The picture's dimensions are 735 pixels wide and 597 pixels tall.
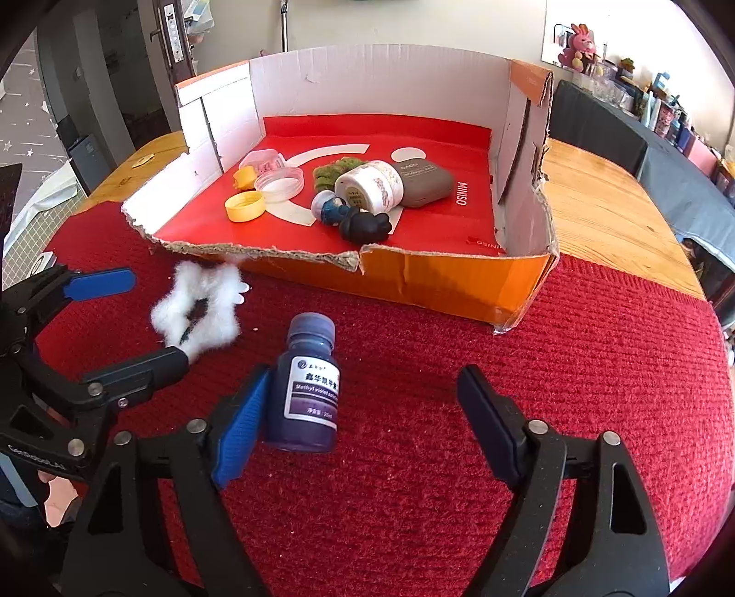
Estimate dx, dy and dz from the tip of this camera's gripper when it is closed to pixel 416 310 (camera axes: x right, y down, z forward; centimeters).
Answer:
(2.5, -2.8, 1.7)

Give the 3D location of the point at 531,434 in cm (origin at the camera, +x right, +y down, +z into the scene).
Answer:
(4.8, 4.1, 6.5)

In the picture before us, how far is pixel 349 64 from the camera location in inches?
8.46

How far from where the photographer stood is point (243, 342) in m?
0.139

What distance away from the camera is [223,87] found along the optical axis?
0.673ft

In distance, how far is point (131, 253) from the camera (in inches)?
7.67

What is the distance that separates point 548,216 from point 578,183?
0.740 ft

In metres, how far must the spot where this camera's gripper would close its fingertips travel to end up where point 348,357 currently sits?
0.011

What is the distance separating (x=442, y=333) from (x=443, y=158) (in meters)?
0.180

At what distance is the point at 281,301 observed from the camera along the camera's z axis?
15.4 centimetres

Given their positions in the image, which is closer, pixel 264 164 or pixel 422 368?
pixel 422 368

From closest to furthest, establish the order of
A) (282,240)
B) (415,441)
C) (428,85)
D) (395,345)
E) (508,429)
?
(508,429)
(415,441)
(395,345)
(282,240)
(428,85)

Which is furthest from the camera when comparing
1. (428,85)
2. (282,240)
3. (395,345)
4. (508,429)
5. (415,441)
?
(428,85)

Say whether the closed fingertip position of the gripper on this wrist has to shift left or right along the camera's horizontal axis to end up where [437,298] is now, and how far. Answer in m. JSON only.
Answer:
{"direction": "right", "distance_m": 0.031}

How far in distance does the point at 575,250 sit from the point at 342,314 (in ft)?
0.596

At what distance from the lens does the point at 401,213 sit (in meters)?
0.186

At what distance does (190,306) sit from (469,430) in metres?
0.161

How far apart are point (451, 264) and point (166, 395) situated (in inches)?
6.14

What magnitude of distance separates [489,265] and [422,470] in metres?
0.086

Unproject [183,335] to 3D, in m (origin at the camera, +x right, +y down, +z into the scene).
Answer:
(-0.102, 0.024, 0.134)

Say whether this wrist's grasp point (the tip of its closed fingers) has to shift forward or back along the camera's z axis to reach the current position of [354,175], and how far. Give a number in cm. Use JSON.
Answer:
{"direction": "forward", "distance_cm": 2.9}

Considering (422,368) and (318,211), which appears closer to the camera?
(422,368)

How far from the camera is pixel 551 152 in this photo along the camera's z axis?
0.928 ft

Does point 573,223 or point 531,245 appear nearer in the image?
point 531,245

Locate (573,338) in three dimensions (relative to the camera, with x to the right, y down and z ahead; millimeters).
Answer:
(118, 26, 128)

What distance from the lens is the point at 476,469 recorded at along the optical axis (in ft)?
0.316

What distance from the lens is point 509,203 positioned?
0.585ft
